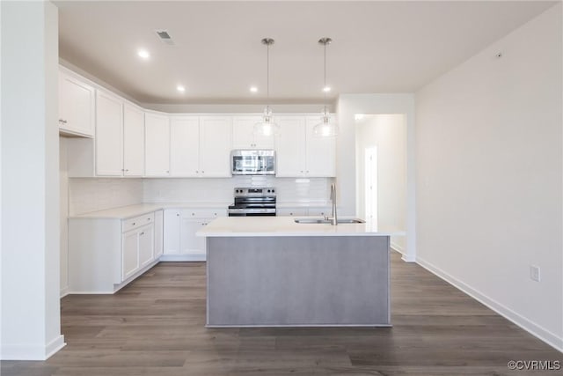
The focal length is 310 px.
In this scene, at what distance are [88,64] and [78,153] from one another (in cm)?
109

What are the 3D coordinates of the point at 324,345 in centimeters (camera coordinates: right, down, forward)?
(34, 124, 242)

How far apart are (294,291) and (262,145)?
2.91 meters

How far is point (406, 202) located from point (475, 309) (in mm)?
1971

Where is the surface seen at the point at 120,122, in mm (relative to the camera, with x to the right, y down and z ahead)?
(-2188, -887, 4176)

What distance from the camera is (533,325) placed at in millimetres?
2594

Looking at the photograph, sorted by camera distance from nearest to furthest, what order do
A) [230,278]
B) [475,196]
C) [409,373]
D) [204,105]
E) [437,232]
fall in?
[409,373], [230,278], [475,196], [437,232], [204,105]

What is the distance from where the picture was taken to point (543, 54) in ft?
8.28

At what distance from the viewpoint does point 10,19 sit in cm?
224

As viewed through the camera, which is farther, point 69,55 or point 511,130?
point 69,55

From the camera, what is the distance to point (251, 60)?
3500 millimetres

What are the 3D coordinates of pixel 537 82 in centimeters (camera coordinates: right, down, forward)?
(215, -89, 257)

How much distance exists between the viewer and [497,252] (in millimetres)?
3043

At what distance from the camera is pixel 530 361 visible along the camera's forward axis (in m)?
2.21

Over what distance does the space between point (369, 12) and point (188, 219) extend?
3.72 metres

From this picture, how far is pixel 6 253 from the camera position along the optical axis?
88.4 inches

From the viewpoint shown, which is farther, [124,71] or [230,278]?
[124,71]

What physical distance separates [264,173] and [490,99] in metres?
3.15

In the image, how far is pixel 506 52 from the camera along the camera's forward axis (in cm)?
292

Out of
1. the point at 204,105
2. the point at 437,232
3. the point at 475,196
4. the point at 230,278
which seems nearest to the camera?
the point at 230,278

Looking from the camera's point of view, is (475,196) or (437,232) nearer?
(475,196)

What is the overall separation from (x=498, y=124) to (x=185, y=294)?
377 centimetres

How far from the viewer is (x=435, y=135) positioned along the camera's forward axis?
13.8 feet
